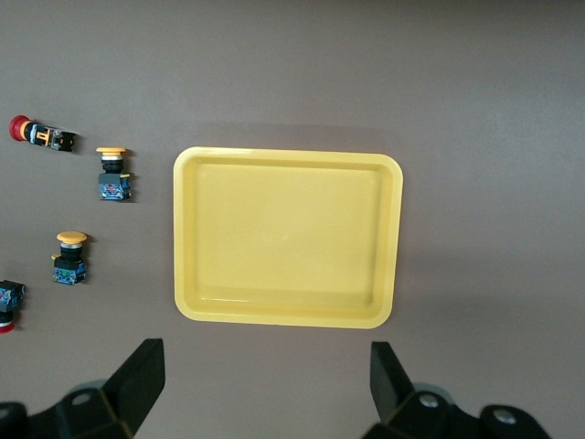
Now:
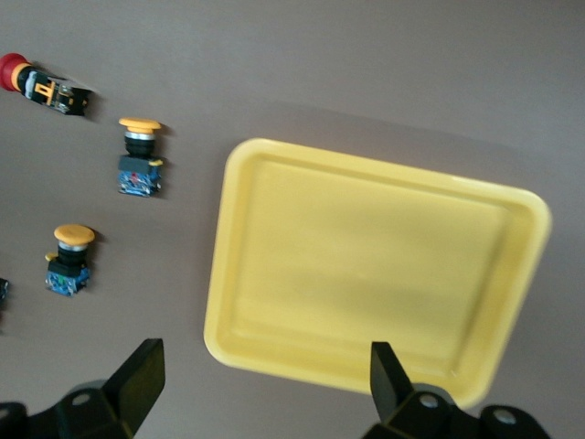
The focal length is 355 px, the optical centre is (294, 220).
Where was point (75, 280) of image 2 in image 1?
[75, 272]
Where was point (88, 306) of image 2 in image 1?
[86, 295]
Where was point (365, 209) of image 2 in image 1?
[278, 187]
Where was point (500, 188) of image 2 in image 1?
[362, 156]
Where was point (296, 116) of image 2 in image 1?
[218, 129]
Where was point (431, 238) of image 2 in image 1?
[329, 201]
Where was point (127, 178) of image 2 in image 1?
[106, 189]
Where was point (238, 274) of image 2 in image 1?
[195, 251]
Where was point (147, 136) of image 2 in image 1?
[117, 157]
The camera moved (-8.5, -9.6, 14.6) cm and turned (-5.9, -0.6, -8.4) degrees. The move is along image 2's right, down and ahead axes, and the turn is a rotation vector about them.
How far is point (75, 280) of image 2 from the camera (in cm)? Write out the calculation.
Same point in image 1: (75, 272)
Lens distortion: small
Without the rotation = (75, 272) rotated by (5.9, 0.6, 8.4) degrees = (79, 203)
Disparity in y = 203 − 280 = -77 px
Pixels from centre = 203 − 220 = -17 px
Depth = (focal length × move down − pixels from centre × move ahead) ÷ disparity = (355 × (-9.6) − (-17) × 14.6) ÷ (-77) = (-3408 − (-248.2)) ÷ (-77) = -3159.8 ÷ (-77) = 41.0 cm
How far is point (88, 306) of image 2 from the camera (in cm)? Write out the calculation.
Same point in image 1: (86, 295)
Lens distortion: small
Without the rotation = (86, 295) rotated by (5.9, 0.6, 8.4) degrees = (87, 227)
Disparity in y = 227 − 306 = -79 px
Pixels from centre = 227 − 220 = 7 px
Depth = (focal length × move down − pixels from centre × move ahead) ÷ disparity = (355 × (-9.6) − 7 × 14.6) ÷ (-79) = (-3408 − 102.2) ÷ (-79) = -3510.2 ÷ (-79) = 44.4 cm
